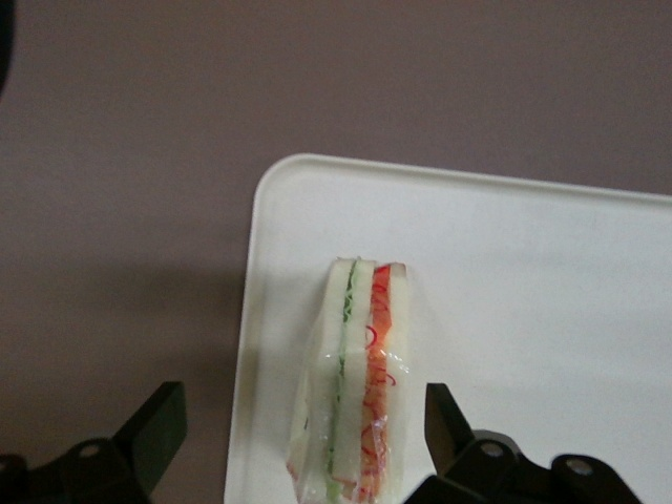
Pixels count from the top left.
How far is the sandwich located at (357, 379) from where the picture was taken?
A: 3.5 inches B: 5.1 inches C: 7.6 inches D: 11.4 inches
C
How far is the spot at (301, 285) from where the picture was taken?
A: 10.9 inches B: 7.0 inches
A
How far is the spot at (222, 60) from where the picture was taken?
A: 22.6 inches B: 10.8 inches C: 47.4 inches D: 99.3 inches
B
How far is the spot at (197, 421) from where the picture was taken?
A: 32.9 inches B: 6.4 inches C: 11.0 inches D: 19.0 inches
C
